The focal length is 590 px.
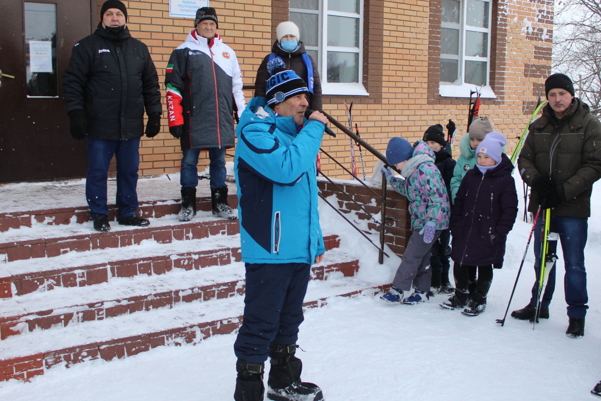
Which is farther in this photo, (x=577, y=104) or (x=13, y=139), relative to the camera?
(x=13, y=139)

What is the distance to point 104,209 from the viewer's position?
462 centimetres

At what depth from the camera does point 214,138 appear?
5004 mm

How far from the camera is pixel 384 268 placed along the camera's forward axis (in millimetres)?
5048

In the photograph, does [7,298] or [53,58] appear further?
[53,58]

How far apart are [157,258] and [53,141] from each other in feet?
7.17

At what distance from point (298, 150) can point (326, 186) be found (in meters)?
3.28

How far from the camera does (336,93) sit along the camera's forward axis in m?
7.32

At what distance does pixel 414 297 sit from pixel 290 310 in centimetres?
200

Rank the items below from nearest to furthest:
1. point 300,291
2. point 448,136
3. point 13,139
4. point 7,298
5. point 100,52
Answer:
point 300,291 < point 7,298 < point 100,52 < point 13,139 < point 448,136

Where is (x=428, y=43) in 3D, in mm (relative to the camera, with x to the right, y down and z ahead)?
(1795, -2194, 8149)

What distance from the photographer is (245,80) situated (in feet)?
22.2

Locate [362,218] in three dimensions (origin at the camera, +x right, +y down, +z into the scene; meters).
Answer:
(0.59, 0.17, 5.52)

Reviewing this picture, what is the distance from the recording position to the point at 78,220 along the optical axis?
4.77 m

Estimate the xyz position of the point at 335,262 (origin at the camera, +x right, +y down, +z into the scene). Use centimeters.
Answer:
(29, 53, 495)

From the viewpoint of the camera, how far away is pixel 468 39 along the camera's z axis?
8.84 m

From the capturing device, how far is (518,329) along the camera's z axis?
4163 millimetres

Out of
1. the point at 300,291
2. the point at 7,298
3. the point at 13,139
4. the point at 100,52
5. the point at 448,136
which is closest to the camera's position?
the point at 300,291

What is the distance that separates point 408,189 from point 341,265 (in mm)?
855

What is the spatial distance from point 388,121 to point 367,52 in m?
0.96

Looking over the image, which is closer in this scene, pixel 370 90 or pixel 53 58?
pixel 53 58

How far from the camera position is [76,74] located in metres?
4.52

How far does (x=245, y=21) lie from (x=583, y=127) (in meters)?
3.99
